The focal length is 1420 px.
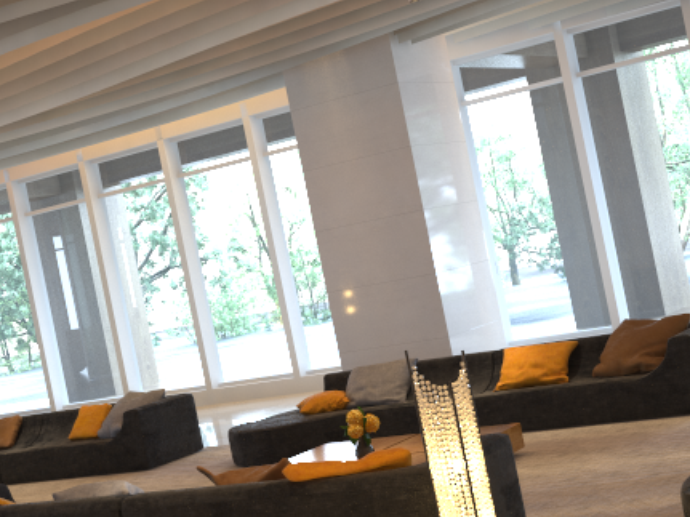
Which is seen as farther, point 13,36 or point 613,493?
point 13,36

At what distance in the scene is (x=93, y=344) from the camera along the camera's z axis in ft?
63.9

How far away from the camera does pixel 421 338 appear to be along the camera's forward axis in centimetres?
1394

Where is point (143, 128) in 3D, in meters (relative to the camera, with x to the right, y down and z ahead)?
(-2.40, -1.54, 16.76)

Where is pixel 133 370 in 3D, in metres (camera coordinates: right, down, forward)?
(-2.87, 1.53, 19.13)

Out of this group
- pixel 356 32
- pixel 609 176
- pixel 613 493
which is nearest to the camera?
pixel 613 493

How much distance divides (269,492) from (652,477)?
2557 millimetres

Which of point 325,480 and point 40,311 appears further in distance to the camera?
point 40,311

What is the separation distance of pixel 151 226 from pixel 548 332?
564 centimetres

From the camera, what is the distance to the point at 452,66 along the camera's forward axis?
1628cm

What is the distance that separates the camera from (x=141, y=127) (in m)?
16.5

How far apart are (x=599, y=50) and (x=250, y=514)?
9.74 metres

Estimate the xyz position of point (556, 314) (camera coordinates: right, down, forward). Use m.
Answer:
(2.34, 0.63, 16.10)

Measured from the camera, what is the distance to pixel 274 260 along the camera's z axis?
17603mm

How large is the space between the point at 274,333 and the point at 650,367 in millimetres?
7900

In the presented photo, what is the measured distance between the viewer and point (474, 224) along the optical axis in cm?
1471

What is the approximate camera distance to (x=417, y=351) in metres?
14.0

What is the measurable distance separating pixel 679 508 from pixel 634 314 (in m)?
8.34

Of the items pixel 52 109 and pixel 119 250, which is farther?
pixel 119 250

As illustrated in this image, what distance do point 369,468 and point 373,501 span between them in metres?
0.20

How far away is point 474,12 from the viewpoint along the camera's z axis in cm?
1312

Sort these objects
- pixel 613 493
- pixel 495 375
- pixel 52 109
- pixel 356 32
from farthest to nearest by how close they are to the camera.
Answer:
pixel 52 109 > pixel 356 32 > pixel 495 375 > pixel 613 493

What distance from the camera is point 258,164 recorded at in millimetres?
17584
